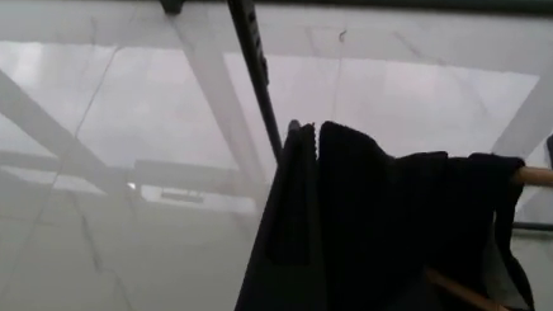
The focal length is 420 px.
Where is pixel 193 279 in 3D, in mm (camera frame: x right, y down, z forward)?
(-201, 302, 1006)

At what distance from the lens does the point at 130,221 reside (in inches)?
42.50

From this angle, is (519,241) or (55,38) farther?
(55,38)

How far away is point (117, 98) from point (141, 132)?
0.156 m

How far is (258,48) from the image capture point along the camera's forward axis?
0.639 meters

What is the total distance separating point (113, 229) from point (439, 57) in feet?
3.410

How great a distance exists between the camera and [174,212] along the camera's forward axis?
3.541 ft

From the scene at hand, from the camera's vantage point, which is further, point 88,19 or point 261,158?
point 88,19

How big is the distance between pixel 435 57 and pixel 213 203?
77.5 cm

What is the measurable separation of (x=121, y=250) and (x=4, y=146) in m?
0.520

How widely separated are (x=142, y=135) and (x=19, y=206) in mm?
379

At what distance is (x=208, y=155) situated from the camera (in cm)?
114.3

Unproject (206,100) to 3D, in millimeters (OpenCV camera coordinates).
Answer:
(-208, -162, 1222)

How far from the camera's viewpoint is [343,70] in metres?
1.228

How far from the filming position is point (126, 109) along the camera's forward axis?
4.045ft

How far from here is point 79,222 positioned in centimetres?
109.1

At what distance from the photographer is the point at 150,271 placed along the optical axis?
1.023 metres

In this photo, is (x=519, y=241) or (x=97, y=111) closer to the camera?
(x=519, y=241)

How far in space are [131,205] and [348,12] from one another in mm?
887

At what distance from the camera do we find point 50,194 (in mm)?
1133

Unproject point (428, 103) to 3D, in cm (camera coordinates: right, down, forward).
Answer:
(42.9, -14.7, 115.3)
